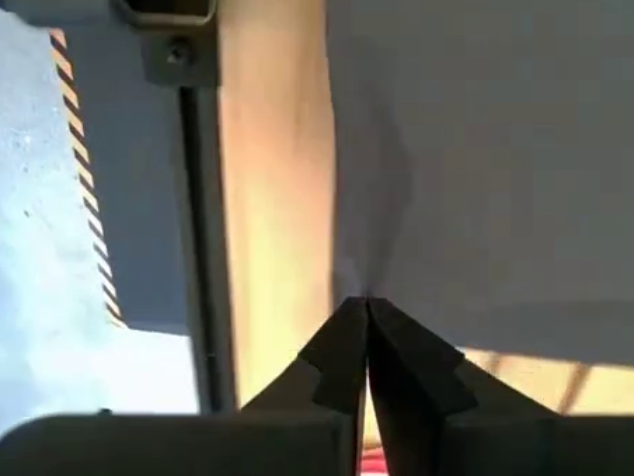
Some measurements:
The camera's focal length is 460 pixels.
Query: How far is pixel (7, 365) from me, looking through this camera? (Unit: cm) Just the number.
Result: 146.3
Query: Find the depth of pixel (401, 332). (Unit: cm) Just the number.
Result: 8.2
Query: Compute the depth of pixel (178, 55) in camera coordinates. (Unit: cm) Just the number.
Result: 13.8
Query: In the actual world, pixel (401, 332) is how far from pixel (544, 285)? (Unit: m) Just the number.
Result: 0.094
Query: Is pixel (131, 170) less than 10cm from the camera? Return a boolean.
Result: false
